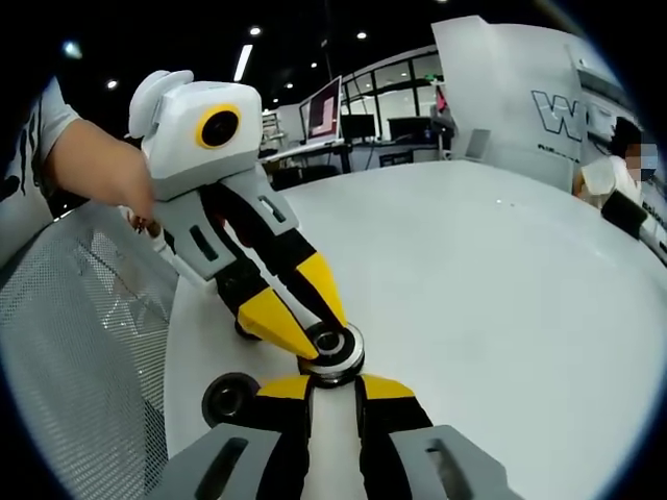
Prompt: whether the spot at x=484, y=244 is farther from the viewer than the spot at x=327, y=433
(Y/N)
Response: Y.

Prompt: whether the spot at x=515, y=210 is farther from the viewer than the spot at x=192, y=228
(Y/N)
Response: Y.

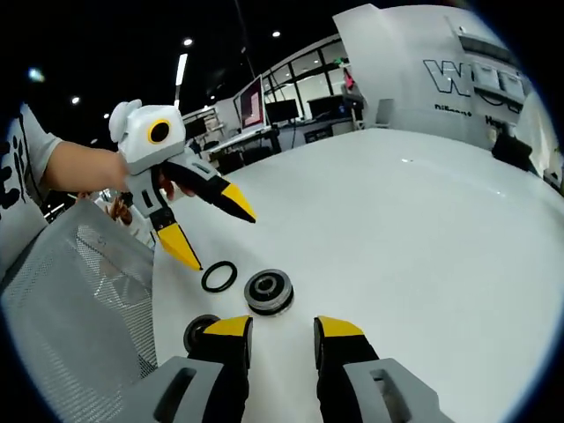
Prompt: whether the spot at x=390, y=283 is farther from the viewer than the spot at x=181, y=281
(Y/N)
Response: N.

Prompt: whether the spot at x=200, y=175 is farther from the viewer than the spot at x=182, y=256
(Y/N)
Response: Y.

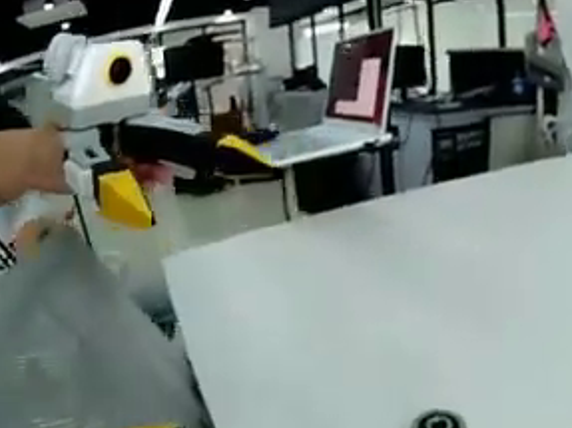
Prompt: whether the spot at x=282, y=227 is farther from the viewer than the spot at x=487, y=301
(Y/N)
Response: Y.

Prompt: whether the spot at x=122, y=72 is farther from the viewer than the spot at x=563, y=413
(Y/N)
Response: Y.

